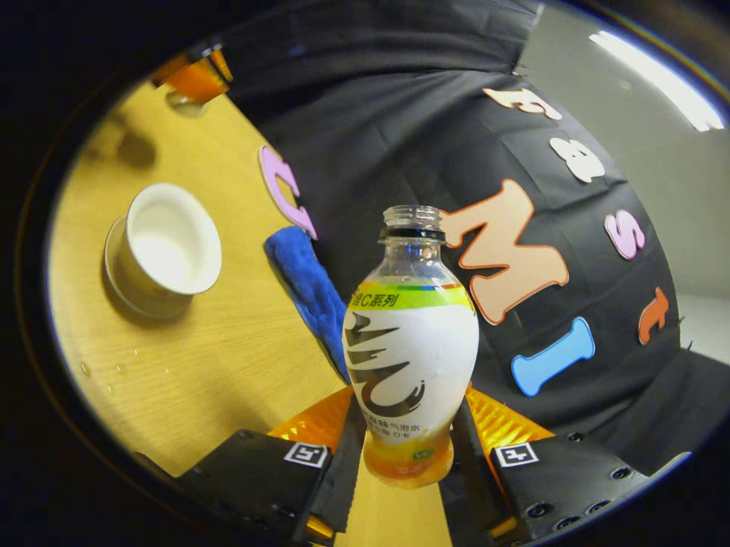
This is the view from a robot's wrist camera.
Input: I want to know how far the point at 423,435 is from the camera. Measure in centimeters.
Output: Roughly 8.6 centimeters.
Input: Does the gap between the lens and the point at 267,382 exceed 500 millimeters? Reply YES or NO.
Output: NO.
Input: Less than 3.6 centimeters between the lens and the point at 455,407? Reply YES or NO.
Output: NO.
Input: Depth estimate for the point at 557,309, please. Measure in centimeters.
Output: Roughly 58.4 centimeters.
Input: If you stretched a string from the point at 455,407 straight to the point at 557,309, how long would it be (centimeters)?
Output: Roughly 74.6 centimeters.
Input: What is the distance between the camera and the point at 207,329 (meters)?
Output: Roughly 0.213 meters.
